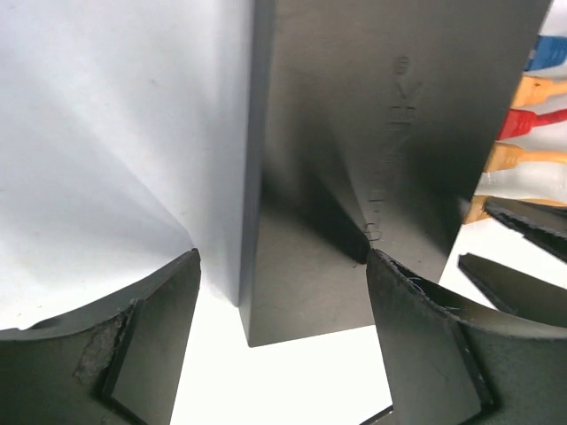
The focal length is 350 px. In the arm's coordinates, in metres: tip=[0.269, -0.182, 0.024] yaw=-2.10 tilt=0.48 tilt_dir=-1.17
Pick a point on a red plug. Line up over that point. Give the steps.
Red plug: pixel (518, 121)
Going straight down, the gripper lands at: (282, 256)
Error right in the image ≈ 0.111 m
Error up in the image ≈ 0.050 m
Image right, in the arm's axes = (cos(yaw), sin(yaw)) = (cos(-2.10), sin(-2.10)) = (-0.505, -0.863)
Image up, in the arm's axes = (-sin(yaw), cos(yaw)) = (0.863, -0.505)
Move = error right * image right + error up * image up = 0.111 * (-0.505, -0.863) + 0.050 * (0.863, -0.505) = (-0.013, -0.121) m
Target = tip + move = (0.269, -0.182) + (-0.013, -0.121) = (0.256, -0.303) m
Distance to move = sqrt((-0.013)^2 + (-0.121)^2) = 0.122 m
Lined up already (within 0.02 m)? 0.122 >= 0.02, so no
